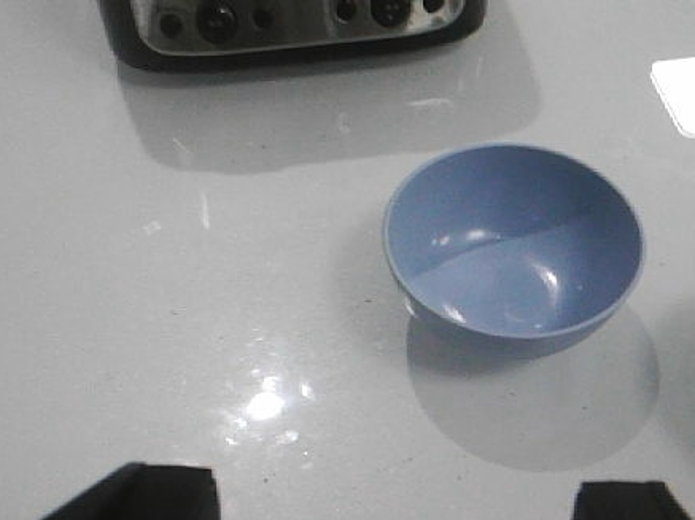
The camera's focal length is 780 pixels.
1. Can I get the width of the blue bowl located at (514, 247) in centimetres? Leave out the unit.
13.3
